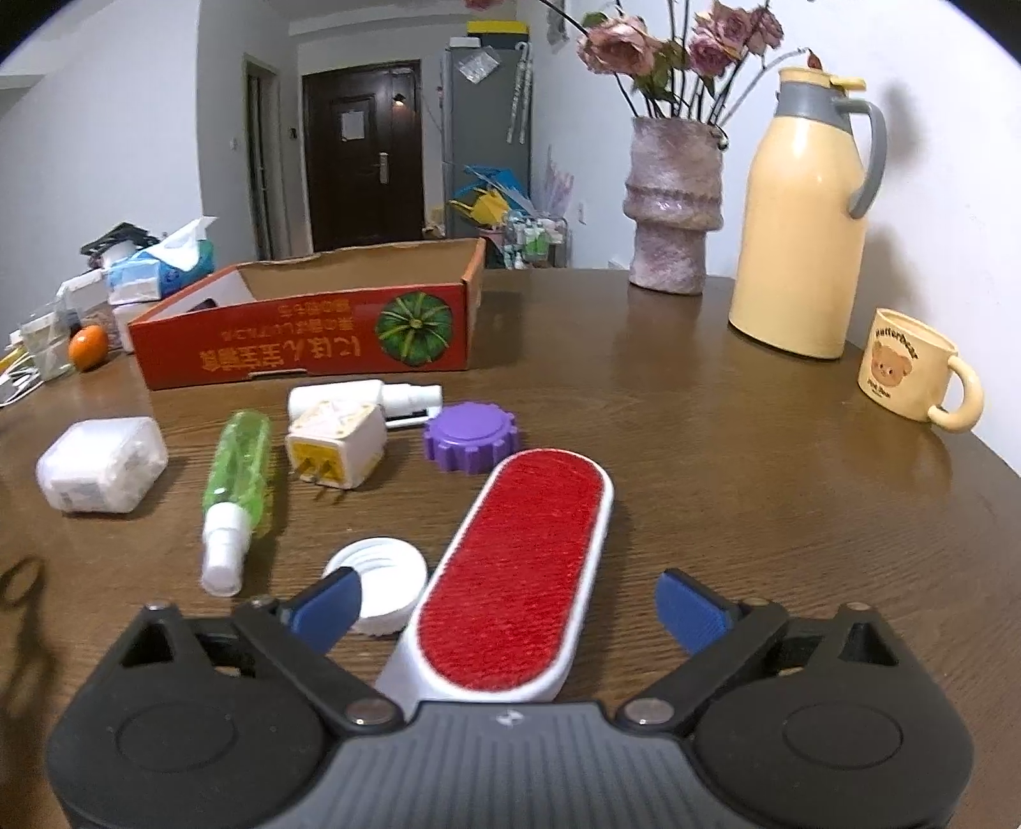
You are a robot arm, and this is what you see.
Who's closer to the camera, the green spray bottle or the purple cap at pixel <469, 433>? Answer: green spray bottle
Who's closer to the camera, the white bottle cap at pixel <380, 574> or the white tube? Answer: white bottle cap
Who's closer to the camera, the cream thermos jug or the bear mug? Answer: bear mug
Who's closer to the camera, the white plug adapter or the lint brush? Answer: lint brush
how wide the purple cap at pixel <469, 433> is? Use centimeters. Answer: 5.3
